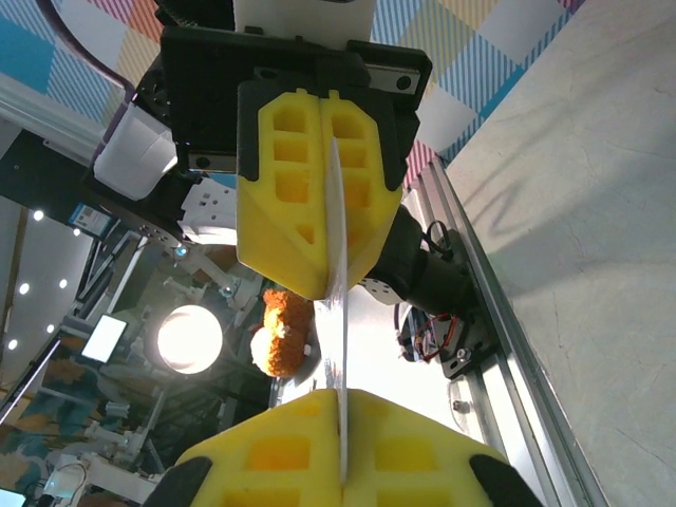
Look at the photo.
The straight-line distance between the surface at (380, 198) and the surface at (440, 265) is 341 mm.
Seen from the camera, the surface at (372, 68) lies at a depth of 164 mm.
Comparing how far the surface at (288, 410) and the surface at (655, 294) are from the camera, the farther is the surface at (655, 294).
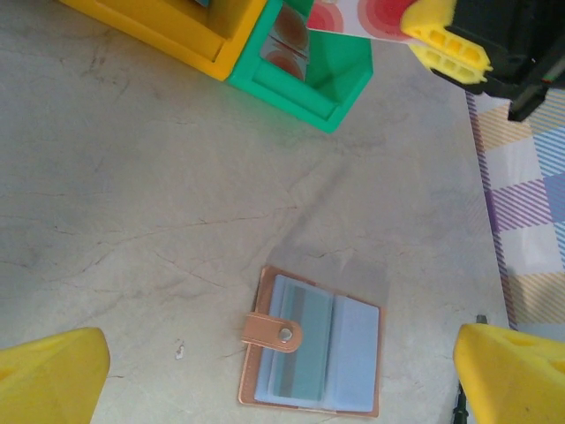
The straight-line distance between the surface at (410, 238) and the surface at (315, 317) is 208 mm.
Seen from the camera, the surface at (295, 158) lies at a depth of 342 mm.
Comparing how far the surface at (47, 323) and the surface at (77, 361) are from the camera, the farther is the surface at (47, 323).
